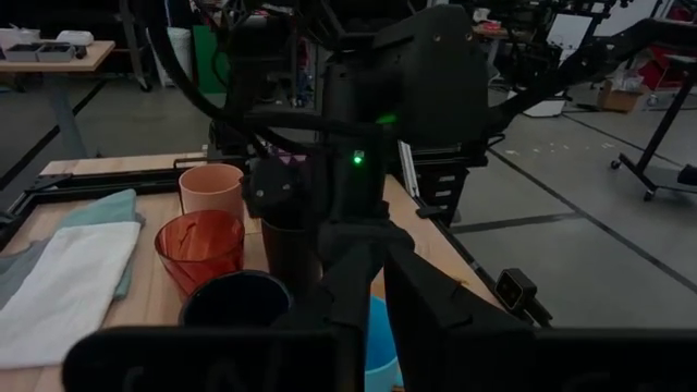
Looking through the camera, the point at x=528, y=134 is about 3.72 m away.
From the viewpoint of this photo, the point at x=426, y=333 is 0.07 m away.
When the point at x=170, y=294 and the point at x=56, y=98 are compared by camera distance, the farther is the point at x=56, y=98.
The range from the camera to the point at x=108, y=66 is 4.06 m.
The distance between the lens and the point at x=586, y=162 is 3.21 m.
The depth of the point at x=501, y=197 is 2.55 m.
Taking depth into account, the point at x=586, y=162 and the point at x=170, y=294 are 3.66 m apart.
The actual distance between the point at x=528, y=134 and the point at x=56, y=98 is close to 3.99 m.
